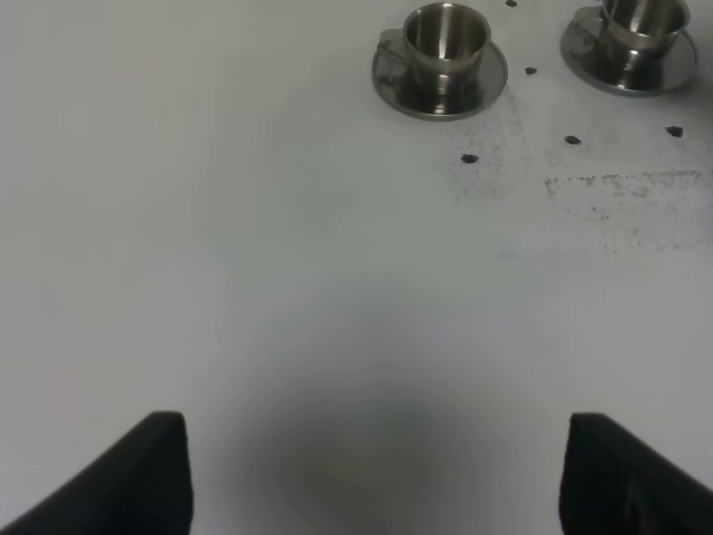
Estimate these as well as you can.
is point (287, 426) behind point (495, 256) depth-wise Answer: no
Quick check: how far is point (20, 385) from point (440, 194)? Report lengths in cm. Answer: It's about 25.6 cm.
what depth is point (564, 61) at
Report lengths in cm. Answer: Estimated at 47.5 cm.
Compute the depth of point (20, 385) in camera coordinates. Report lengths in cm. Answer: I'd say 35.1 cm.
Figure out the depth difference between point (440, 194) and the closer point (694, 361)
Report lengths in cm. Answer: by 6.0 cm
